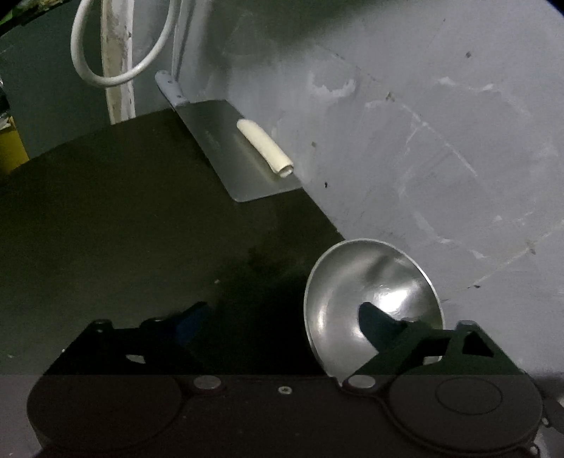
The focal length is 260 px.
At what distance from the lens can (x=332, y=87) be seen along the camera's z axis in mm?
201

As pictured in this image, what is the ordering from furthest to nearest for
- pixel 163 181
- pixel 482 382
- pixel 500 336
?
pixel 163 181 → pixel 500 336 → pixel 482 382

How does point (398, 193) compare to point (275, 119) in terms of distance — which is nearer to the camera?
point (398, 193)

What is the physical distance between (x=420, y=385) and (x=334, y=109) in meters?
0.22

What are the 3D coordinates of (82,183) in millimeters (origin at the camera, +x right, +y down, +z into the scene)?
(-212, -61, 209)

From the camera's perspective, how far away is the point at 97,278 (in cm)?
17.3

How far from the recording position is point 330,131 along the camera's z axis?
0.748 feet

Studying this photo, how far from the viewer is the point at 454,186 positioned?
158 millimetres

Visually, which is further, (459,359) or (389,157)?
(389,157)

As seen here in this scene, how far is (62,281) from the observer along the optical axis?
15.9 centimetres

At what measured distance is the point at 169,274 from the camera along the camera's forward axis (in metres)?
0.20

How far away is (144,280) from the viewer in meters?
0.19

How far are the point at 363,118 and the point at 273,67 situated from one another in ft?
0.41

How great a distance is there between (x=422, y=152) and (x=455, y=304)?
13.2 cm

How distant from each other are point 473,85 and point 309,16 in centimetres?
15.7

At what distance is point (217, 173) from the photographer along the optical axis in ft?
0.84

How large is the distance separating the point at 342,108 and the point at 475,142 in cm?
11.7

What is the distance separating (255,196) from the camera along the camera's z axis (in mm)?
258

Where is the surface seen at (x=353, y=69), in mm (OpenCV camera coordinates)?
(55, -140, 176)

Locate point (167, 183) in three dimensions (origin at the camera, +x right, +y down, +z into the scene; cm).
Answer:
(-11.8, -5.8, 24.0)

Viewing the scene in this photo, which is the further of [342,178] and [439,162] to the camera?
[342,178]

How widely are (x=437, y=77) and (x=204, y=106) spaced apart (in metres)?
0.28

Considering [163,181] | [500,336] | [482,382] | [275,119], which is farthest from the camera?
[275,119]
